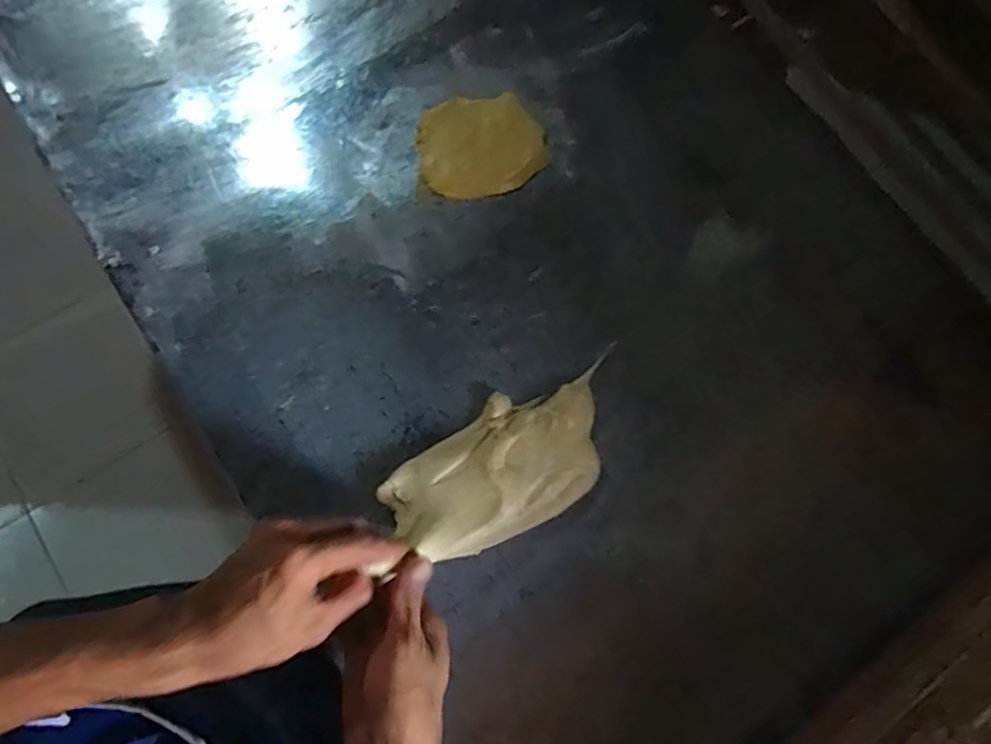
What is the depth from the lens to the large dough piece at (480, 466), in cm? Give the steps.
Opposite edges: (396, 536), (613, 344)
Real size across the line of sight ≈ 22.3 cm
Size in pixels = √((613 − 396)² + (536 − 344)²) = 290 px
Focal length ≈ 590 px
Distance = focal length × real size / size in pixels = 590 × 22.3 / 290 = 45.4 cm
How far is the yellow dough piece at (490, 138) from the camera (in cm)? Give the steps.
Opposite edges: (416, 147), (547, 147)
Real size across the line of sight ≈ 12.1 cm
Size in pixels = 547 − 416 = 131 px
Distance = focal length × real size / size in pixels = 590 × 12.1 / 131 = 54.5 cm
